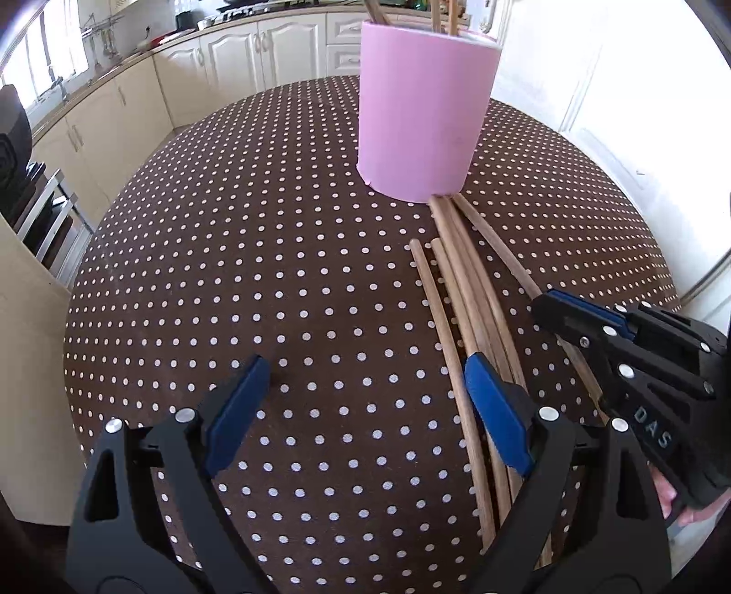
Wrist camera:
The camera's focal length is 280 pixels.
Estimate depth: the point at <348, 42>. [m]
1.062

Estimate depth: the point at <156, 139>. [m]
1.219

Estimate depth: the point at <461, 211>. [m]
0.179

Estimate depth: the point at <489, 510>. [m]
0.086

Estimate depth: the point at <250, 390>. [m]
0.090

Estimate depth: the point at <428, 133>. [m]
0.137

